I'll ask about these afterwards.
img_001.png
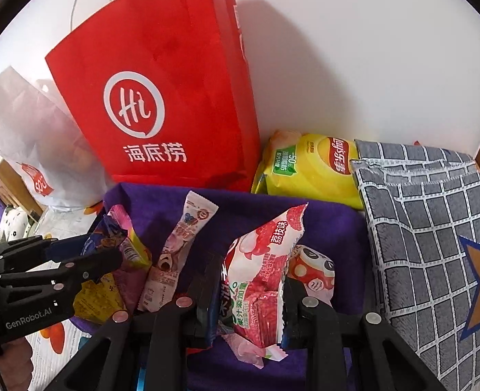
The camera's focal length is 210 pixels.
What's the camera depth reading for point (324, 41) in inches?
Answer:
Around 7.6 inches.
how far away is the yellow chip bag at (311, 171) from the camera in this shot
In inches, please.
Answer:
Around 9.5 inches.
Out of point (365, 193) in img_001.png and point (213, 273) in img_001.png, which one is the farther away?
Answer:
Point (365, 193) in img_001.png.
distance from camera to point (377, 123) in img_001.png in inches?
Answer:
Around 10.0 inches.
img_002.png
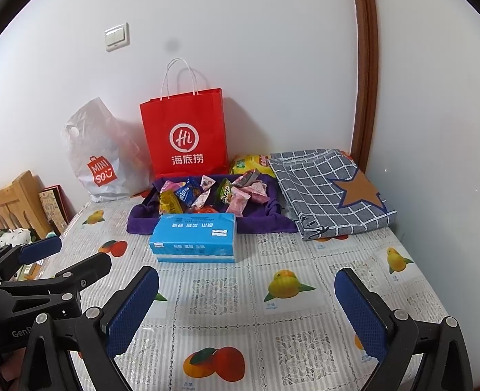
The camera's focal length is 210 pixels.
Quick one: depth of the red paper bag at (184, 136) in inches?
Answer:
Around 21.7 inches.
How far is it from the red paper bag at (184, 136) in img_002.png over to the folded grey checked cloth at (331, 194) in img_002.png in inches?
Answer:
Around 16.6 inches.
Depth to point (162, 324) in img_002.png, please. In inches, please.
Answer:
Around 10.3 inches.
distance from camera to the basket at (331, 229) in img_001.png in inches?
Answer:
Around 8.1 inches.
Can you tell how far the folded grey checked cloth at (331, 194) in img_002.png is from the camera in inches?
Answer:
Around 20.0 inches.
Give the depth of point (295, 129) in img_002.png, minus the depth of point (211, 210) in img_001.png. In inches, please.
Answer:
16.4 inches.
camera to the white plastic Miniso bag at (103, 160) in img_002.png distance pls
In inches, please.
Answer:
Around 20.4 inches.
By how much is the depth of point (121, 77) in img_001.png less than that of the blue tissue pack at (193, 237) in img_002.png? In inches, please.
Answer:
7.6 inches.
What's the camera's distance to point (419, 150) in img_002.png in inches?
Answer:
Around 15.3 inches.
